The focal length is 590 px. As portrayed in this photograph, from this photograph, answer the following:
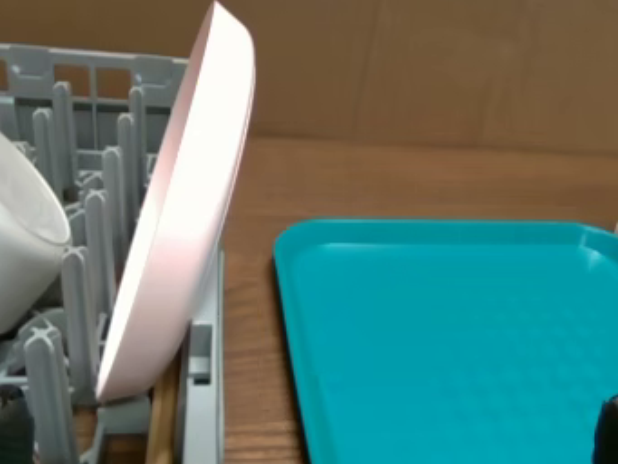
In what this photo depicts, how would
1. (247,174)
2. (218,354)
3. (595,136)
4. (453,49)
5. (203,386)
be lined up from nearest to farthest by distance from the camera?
(203,386) → (218,354) → (247,174) → (453,49) → (595,136)

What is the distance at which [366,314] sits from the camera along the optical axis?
38.6 centimetres

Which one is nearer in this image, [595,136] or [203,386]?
[203,386]

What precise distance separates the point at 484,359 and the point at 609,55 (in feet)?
1.422

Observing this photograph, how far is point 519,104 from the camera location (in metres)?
0.640

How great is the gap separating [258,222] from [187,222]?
28.0 centimetres

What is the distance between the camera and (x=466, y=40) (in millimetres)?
591

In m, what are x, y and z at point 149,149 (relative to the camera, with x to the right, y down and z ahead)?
(-0.128, -0.067, 0.474)

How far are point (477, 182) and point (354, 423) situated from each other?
0.348 metres

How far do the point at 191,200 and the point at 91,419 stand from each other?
0.155 m

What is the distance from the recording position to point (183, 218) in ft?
0.633

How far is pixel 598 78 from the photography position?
0.637 m

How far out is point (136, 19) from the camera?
53.5 cm

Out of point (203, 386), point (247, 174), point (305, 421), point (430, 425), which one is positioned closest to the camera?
point (203, 386)

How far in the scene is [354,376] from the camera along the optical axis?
1.109 feet

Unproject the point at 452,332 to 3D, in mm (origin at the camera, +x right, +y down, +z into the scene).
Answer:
(92, 65, 380)

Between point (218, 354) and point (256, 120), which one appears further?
point (256, 120)

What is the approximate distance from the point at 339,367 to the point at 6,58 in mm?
351

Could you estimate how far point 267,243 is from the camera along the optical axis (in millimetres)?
449

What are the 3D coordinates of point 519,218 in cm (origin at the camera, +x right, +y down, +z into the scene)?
(19.1, -1.3, 53.3)

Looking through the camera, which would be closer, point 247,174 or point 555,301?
point 555,301

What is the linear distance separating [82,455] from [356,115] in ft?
1.471

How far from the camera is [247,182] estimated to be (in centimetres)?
52.9
